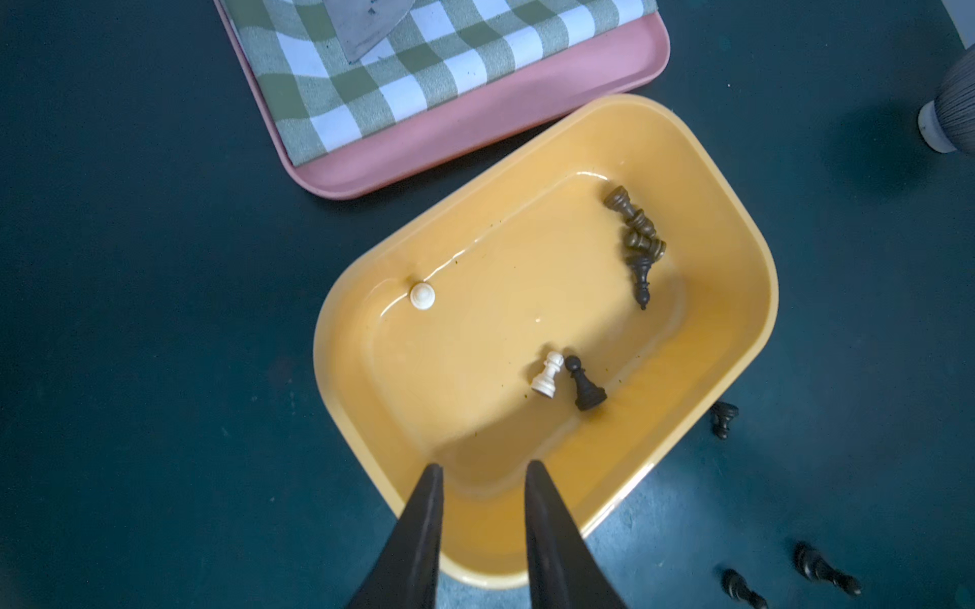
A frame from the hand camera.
I need to point straight at the pink tray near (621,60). How much left/right, how much up/down? Answer in a sentence.
Answer:
Before approaching the pink tray, the arm must first move 0.108 metres to the right and 0.122 metres up.
Fingertips to the dark pawn near (590,394), what's the distance? Answer in a sentence.
Answer:
The Euclidean distance from the gripper fingertips to the dark pawn near (590,394) is 0.142 metres.
The white pawn near (543,383), relative to the gripper: left side or right side? Answer in a sentence.
Answer:
In the photo, the white pawn near (543,383) is found to the right of the gripper.
